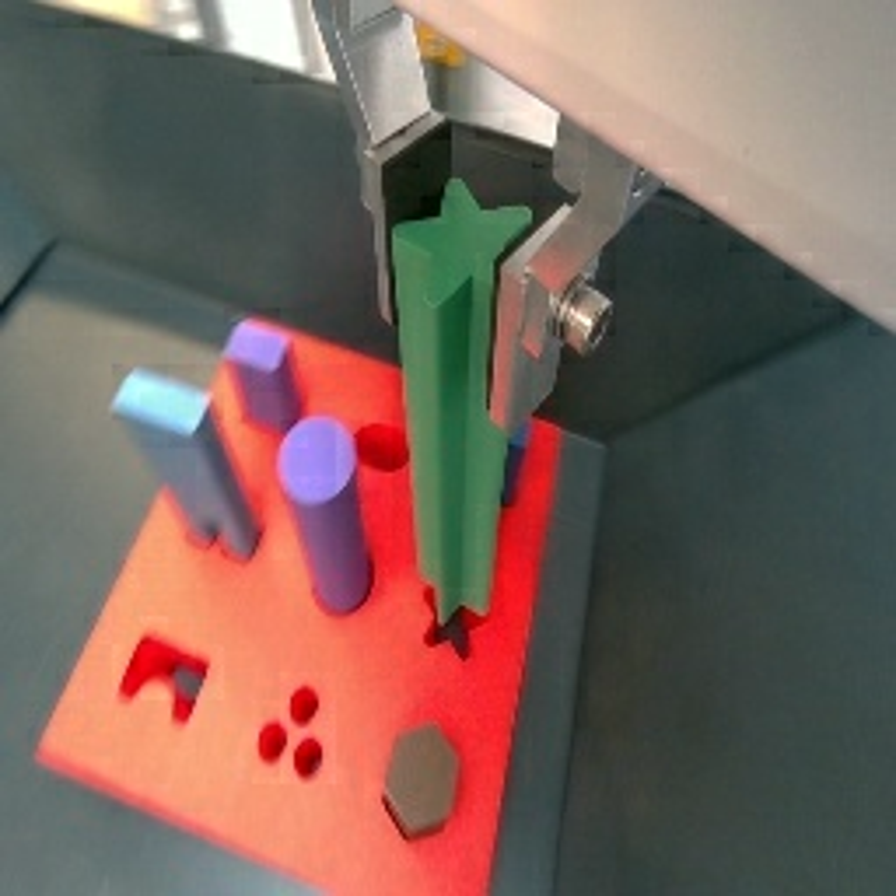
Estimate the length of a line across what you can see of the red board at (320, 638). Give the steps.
Real size ~ 23.1 cm
Edges: (110, 602), (521, 674)
Size in the image = sqrt((521 - 110)**2 + (674 - 602)**2) = 417 px
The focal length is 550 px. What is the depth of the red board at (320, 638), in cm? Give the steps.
Depth = focal length * real size / size in the image = 550 * 23.1 / 417 = 30.5 cm
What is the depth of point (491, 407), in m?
0.135
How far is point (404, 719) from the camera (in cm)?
28.7
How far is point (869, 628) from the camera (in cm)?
24.3
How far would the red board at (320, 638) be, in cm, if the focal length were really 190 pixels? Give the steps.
Depth = focal length * real size / size in the image = 190 * 23.1 / 417 = 10.5 cm
